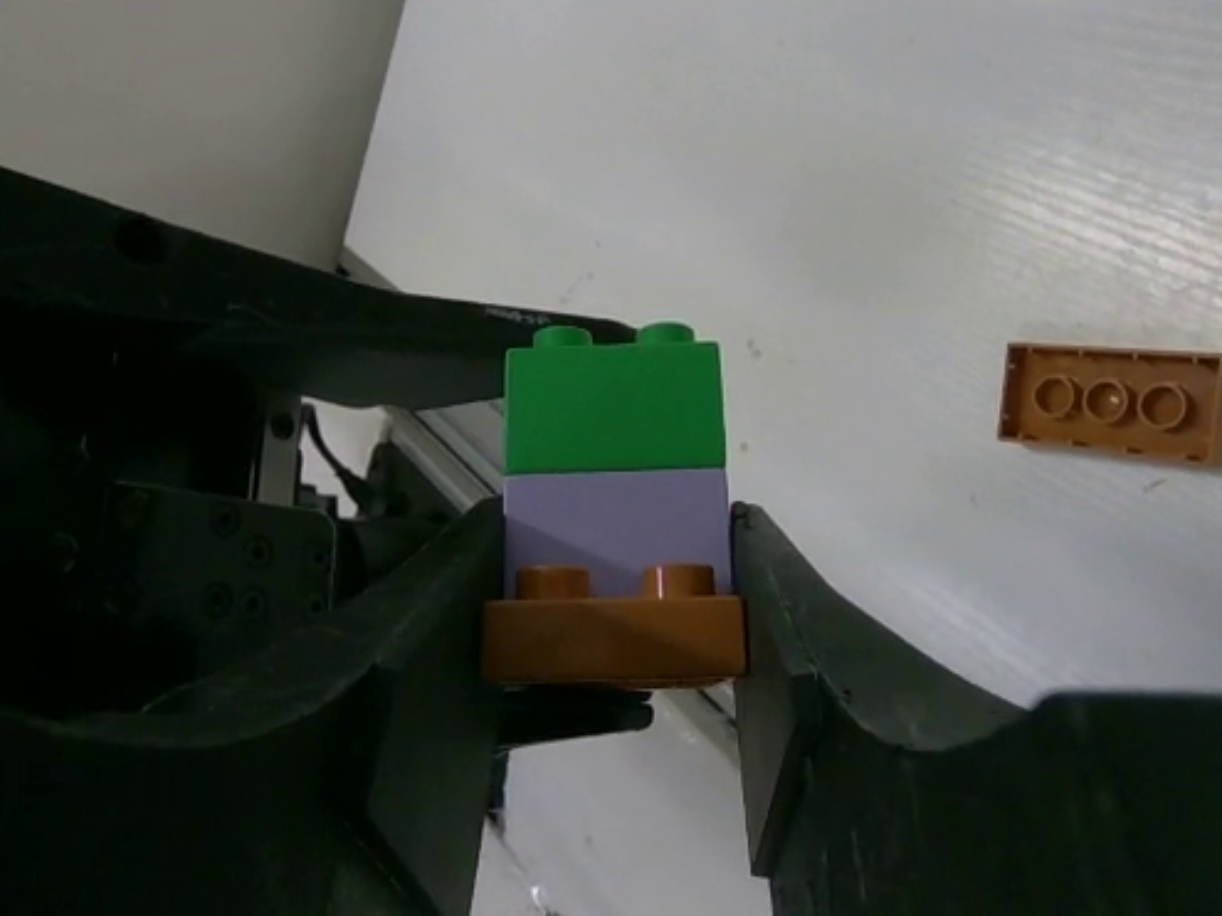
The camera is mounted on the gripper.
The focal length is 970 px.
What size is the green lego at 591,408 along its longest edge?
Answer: roughly 3.1 centimeters
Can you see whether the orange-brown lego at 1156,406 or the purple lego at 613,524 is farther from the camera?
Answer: the orange-brown lego
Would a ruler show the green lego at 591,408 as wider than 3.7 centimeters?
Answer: no
